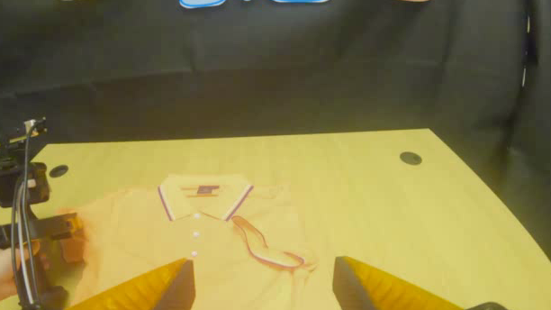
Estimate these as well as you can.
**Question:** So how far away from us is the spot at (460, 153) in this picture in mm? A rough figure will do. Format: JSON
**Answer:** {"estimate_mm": 714}

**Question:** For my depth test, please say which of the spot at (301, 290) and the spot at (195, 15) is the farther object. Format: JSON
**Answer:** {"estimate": "spot at (195, 15)"}

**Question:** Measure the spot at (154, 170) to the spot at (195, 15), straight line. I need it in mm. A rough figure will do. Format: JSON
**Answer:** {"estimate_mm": 396}

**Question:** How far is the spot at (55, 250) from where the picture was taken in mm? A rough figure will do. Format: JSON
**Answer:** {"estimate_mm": 352}

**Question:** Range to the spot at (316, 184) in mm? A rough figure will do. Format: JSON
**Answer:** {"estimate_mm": 535}

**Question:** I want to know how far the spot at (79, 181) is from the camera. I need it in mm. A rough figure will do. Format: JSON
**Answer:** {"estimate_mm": 512}

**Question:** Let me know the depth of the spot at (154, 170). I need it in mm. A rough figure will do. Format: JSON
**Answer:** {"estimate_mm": 563}

